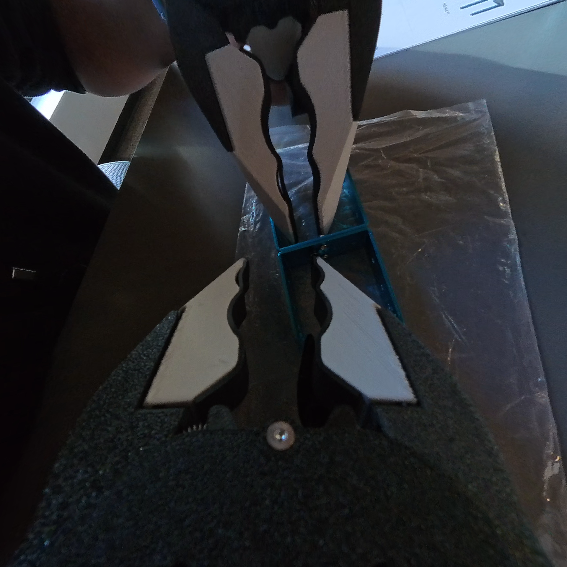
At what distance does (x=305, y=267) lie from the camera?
0.540ft

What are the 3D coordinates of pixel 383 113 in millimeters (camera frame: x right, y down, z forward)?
(79, -134, 188)

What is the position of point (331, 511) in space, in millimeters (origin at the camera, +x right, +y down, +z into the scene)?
(8, 40, 41)

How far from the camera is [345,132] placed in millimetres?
120

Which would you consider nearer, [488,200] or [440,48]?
[488,200]

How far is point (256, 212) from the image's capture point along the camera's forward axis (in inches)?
7.43

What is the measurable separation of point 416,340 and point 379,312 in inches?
0.63

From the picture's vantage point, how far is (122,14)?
21.7cm

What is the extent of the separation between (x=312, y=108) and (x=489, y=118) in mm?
139

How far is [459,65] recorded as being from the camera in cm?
18.4

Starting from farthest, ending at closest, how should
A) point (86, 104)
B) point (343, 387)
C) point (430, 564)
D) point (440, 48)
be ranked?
point (86, 104)
point (440, 48)
point (343, 387)
point (430, 564)

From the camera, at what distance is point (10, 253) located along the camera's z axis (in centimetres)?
17.3

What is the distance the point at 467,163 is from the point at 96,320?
0.982 feet

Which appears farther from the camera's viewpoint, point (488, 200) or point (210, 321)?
point (488, 200)

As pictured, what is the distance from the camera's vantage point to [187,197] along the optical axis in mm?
211

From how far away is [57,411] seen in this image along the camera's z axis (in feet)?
0.580

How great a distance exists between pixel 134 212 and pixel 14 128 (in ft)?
0.358

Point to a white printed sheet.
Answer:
[461,28]
